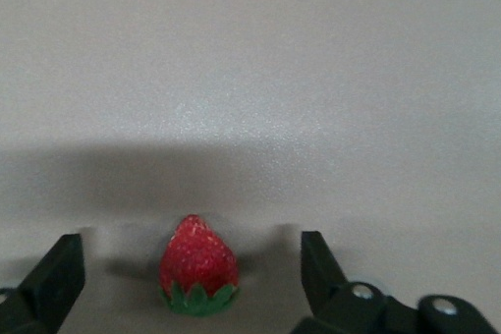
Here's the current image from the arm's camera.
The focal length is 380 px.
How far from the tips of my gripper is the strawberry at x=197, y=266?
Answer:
approximately 0.7 in
